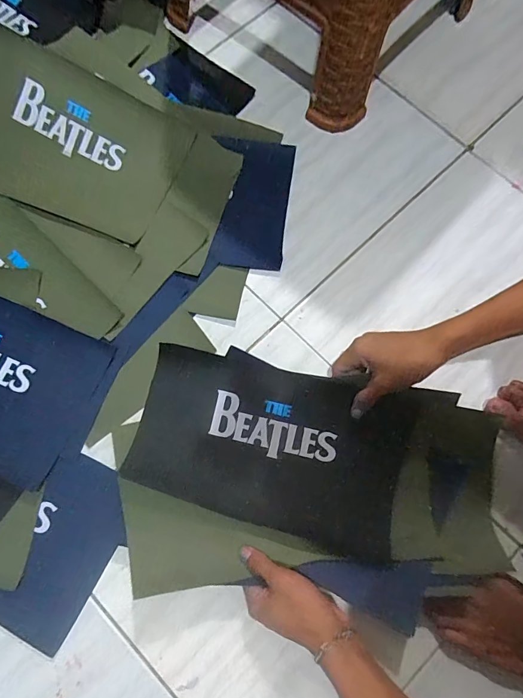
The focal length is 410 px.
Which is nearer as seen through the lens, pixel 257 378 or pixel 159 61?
pixel 257 378

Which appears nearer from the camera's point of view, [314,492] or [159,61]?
[314,492]

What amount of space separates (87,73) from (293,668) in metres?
0.810

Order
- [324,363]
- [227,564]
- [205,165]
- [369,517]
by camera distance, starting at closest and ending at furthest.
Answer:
1. [227,564]
2. [369,517]
3. [324,363]
4. [205,165]

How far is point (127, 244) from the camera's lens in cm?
56.8

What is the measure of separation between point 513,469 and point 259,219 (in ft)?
1.546

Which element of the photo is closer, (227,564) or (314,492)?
(227,564)

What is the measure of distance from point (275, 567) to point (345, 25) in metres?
0.652

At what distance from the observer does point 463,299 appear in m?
0.603

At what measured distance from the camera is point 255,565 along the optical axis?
15.82 inches

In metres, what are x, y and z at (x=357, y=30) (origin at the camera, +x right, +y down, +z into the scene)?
(0.117, -0.394, 0.574)

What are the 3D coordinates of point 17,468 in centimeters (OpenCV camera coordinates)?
(-29.3, 14.4, 45.1)

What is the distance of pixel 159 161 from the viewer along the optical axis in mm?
613

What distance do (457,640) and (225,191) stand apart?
64.0 centimetres

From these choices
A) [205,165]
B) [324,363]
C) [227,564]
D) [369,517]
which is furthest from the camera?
[205,165]

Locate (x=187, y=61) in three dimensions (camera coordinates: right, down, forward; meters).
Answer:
(-0.121, -0.444, 0.688)

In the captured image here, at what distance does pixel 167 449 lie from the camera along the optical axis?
1.515 feet

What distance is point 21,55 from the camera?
1.931 feet

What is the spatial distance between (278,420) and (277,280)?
19.8 cm

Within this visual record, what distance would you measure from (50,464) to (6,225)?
0.342 metres

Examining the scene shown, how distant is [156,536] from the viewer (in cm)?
40.8

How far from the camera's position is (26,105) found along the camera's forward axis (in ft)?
1.932

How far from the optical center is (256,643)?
42.4 cm
